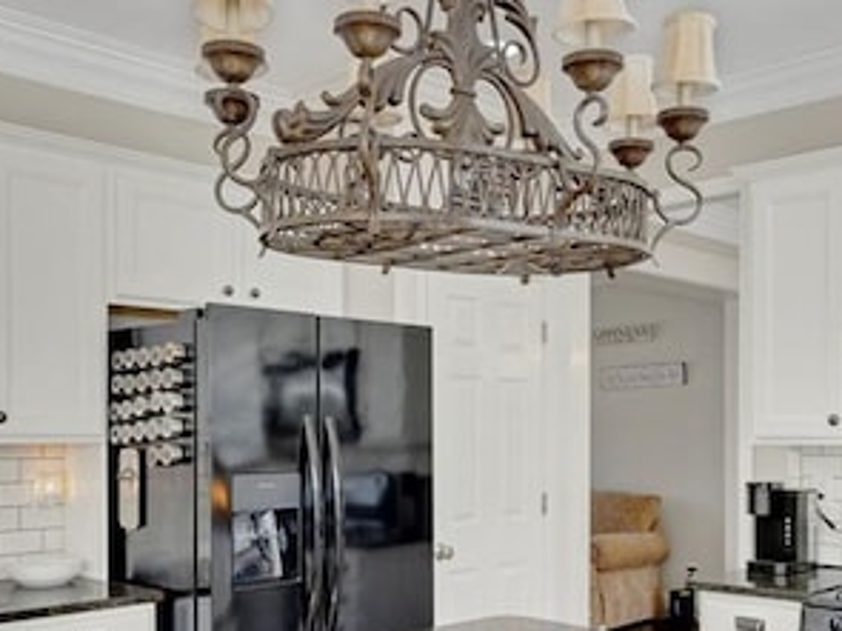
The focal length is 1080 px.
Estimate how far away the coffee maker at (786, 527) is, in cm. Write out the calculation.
Endpoints: (782, 483), (782, 573)
Actual size ≈ 30.7 cm
Size in the image = 573 − 483 = 90 px
Depth = focal length × actual size ÷ size in the image = 1080 × 30.7 ÷ 90 = 368.4 cm
